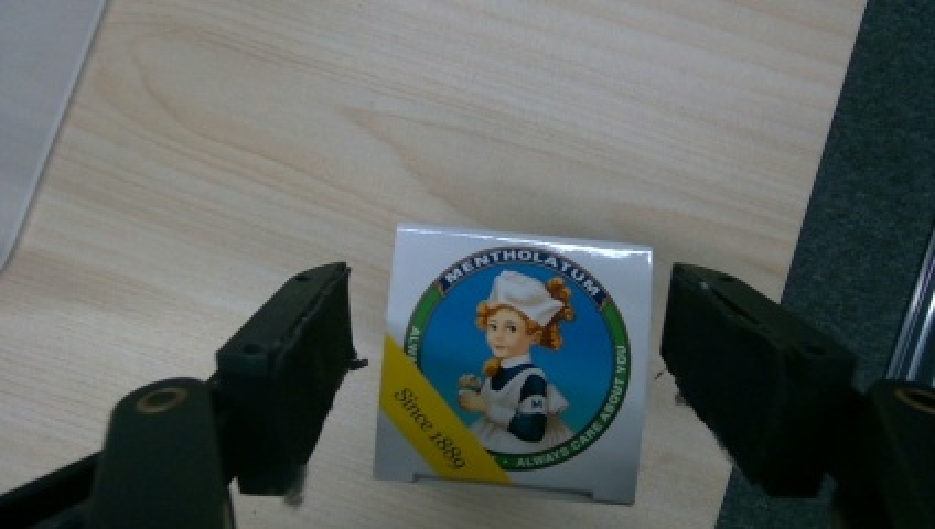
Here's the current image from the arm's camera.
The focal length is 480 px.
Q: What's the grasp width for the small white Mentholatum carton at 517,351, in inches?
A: 2in
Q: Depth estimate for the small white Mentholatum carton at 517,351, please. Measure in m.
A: 0.08m
